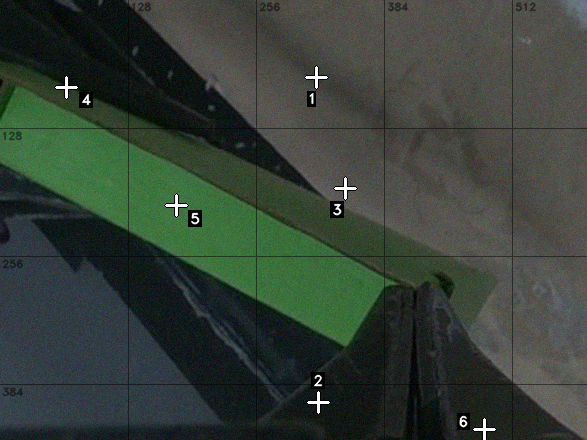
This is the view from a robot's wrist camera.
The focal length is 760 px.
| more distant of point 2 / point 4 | Point 4 |
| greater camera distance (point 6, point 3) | Point 3 |
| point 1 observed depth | 34cm |
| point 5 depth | 18cm |
